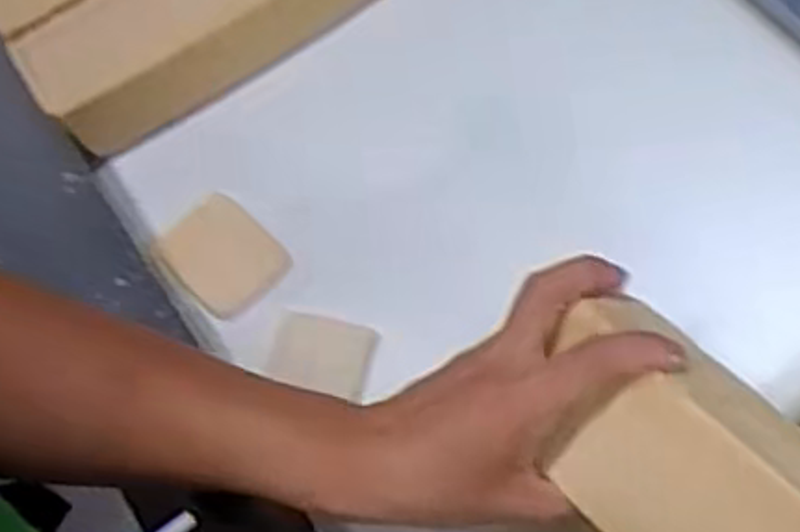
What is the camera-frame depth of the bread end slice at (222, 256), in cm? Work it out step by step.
Edges: (183, 215), (263, 296)
Real size across the view ≈ 6.9 cm
Size in the image = sqrt((263 - 183)^2 + (296 - 215)^2) = 114 px
Focal length ≈ 1070 px
Depth = focal length * real size / size in the image = 1070 * 6.9 / 114 = 64.8 cm
